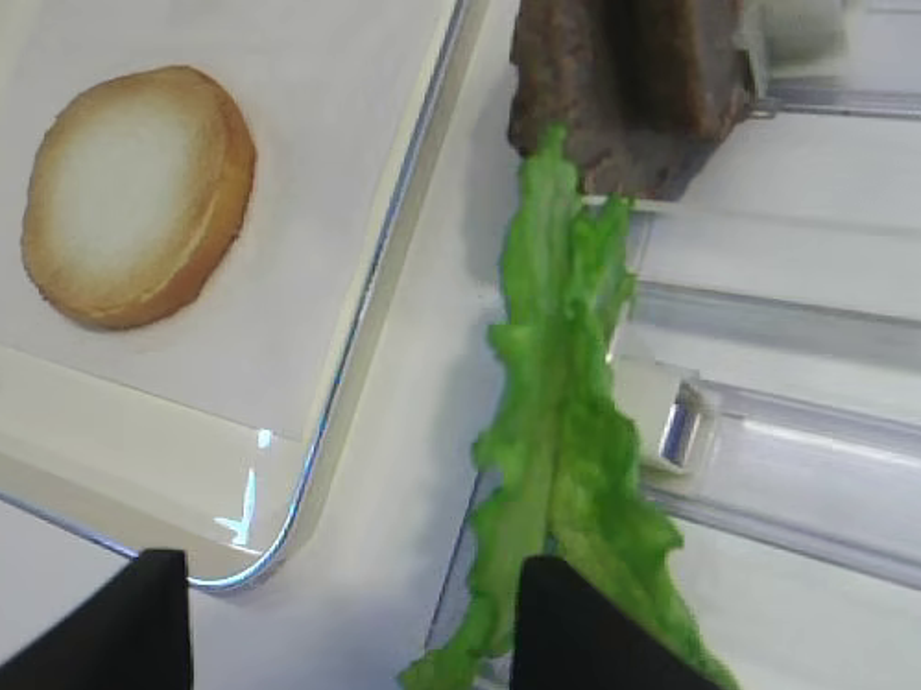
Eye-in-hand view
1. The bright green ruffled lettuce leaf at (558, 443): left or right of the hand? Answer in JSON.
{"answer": "right"}
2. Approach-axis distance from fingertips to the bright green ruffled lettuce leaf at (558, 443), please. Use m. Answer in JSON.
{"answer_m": 0.035}
